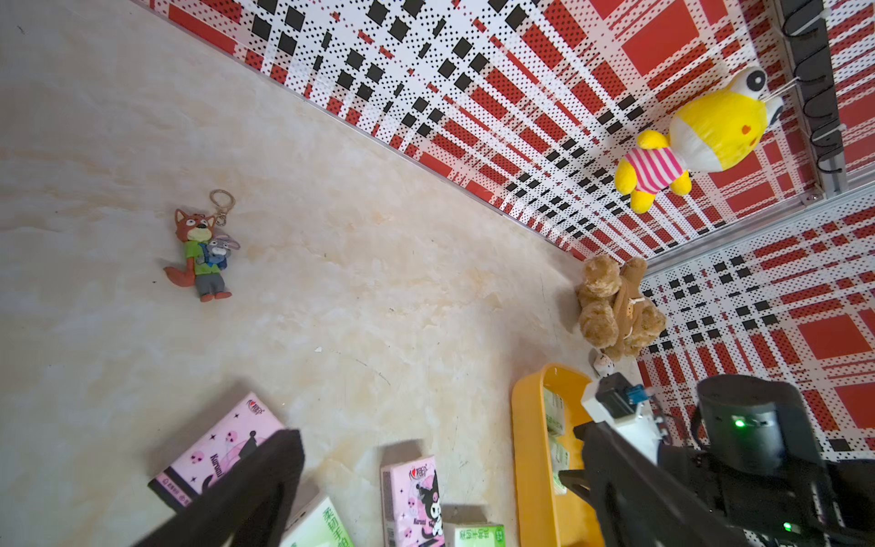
how much do we shift the wrist sideways to center the fingers on the fox keychain charm @ <203, 255>
A. 20.6 centimeters left B. 20.6 centimeters right
A

Moving forward 37 centimeters along where it's aimed, does the hand stay short of the fox keychain charm @ <203, 255>?
A. No B. Yes
A

For a straight-on approach to the pink pack @ <208, 454>, what lateral and vertical repositioning does the gripper need first?
A. 16.3 centimeters left and 11.5 centimeters up B. 16.3 centimeters right and 11.5 centimeters down C. 16.3 centimeters right and 11.5 centimeters up D. 16.3 centimeters left and 11.5 centimeters down
D

Along the approach direction, how far is the pink pack @ <208, 454> past the fingertips?
A. 3.9 centimeters B. 2.0 centimeters C. 14.0 centimeters D. 7.4 centimeters
D

